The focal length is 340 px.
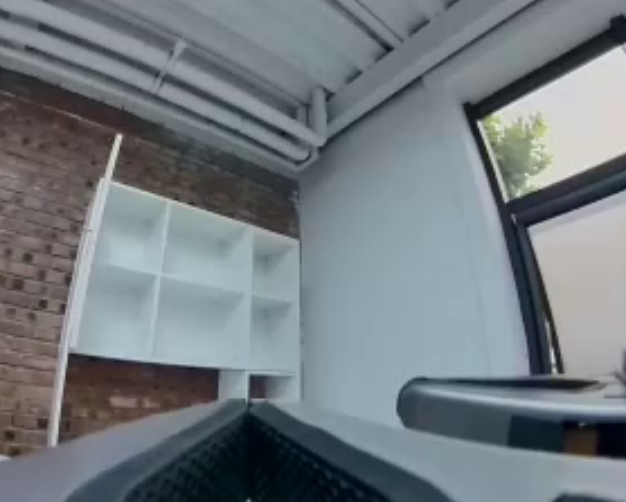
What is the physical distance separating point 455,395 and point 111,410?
1508 millimetres

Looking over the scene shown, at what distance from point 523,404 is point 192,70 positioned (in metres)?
1.72

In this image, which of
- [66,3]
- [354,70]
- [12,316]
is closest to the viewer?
[12,316]

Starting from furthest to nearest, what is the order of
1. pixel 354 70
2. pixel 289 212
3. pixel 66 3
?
pixel 289 212, pixel 354 70, pixel 66 3

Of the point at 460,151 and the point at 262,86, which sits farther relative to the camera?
the point at 262,86

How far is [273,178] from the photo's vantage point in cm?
231.8

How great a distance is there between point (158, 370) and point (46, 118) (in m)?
1.35

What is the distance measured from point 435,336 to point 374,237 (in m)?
0.63

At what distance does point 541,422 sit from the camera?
0.09 meters

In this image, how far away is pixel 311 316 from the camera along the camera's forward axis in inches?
81.30

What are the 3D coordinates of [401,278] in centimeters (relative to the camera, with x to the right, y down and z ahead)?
(43.9, 13.3, 168.5)

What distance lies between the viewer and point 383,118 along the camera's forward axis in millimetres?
2018

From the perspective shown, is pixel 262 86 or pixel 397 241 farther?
pixel 262 86

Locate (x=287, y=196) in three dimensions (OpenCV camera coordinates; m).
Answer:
(-0.177, -0.382, 2.371)

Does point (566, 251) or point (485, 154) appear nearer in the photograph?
point (566, 251)

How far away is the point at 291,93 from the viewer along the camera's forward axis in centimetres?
215.4

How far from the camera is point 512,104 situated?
5.830 ft

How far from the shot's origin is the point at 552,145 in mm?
1590

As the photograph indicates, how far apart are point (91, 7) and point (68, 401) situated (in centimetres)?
194.9

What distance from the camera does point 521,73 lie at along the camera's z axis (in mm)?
1668

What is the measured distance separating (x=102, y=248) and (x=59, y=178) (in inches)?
16.29

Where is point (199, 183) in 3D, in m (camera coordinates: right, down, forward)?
(-0.645, -0.391, 1.844)

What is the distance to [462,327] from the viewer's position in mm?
1411
